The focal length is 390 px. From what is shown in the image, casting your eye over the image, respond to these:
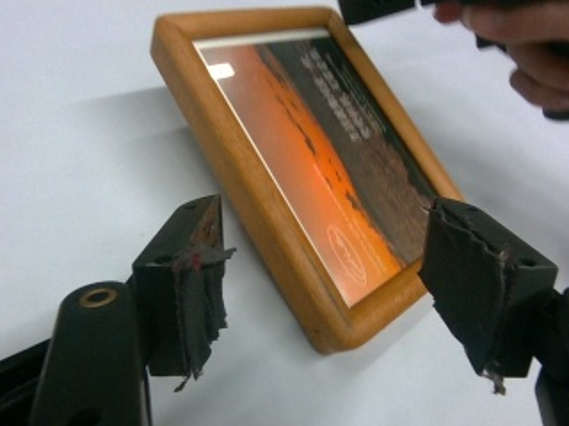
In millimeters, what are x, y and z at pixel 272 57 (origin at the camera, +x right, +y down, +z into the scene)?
(-6, -81, 202)

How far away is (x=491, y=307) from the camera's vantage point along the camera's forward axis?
0.248 feet

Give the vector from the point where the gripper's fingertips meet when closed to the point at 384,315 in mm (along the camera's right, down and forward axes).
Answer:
(31, 35, 47)

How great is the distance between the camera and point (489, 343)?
0.076 meters

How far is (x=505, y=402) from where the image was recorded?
0.574 feet

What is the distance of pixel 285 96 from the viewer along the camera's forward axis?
0.637 feet

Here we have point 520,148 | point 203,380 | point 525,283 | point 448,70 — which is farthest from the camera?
point 448,70

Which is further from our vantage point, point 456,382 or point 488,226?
point 456,382

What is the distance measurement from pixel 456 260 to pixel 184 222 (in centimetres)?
6.3

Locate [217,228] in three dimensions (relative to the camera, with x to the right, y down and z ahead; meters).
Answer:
(-0.018, 0.004, 0.105)

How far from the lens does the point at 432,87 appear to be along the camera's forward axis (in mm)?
350

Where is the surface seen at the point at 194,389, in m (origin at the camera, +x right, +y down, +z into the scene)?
(-0.033, 0.066, 0.144)

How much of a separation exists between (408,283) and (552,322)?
0.341 ft

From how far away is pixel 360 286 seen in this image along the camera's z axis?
0.543 feet

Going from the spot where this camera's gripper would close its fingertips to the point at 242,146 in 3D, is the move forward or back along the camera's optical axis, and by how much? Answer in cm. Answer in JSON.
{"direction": "forward", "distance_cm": 5.3}

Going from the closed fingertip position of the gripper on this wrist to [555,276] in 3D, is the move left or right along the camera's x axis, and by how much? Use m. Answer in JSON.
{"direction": "right", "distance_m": 0.039}

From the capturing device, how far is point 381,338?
17.8 centimetres

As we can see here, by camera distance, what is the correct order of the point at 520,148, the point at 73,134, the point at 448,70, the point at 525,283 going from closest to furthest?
the point at 525,283
the point at 73,134
the point at 520,148
the point at 448,70

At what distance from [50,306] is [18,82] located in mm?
138

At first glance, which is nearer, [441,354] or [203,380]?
[203,380]

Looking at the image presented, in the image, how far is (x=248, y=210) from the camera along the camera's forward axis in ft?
0.536

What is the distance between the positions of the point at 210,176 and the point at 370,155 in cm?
8.6

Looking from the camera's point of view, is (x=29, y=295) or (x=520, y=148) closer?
(x=29, y=295)

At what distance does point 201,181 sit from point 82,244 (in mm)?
66

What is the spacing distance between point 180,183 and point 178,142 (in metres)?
0.030

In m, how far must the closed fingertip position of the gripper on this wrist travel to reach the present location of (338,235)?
0.060

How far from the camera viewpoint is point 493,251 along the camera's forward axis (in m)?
0.076
